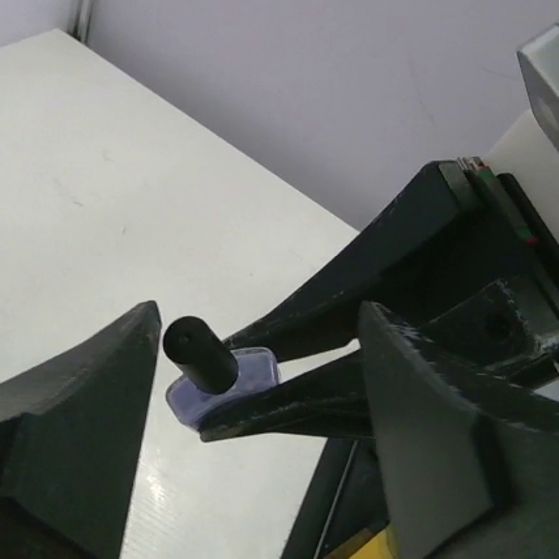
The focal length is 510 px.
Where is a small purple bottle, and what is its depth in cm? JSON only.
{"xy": [218, 375], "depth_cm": 16.1}
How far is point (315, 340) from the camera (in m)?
0.190
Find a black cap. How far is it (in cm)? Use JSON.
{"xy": [192, 344], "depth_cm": 14.5}
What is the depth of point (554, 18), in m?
0.618
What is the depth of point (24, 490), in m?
0.067
